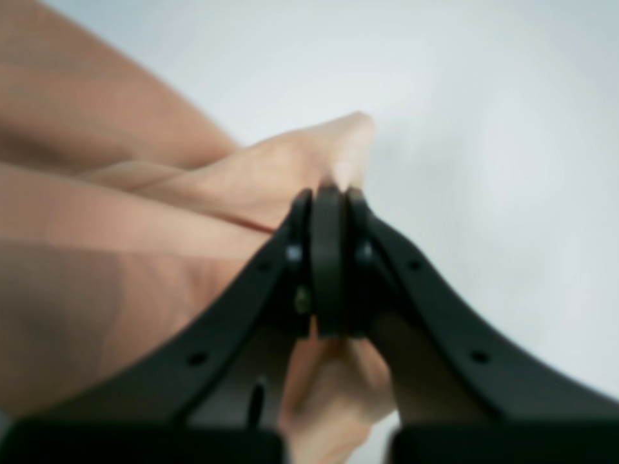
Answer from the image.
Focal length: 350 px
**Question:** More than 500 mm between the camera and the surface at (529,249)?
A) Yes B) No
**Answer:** B)

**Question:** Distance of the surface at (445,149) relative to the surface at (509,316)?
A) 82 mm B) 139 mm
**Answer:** B)

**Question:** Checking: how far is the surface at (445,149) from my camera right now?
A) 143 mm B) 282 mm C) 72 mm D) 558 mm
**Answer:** B)

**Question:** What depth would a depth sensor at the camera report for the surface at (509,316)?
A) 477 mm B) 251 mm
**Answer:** B)

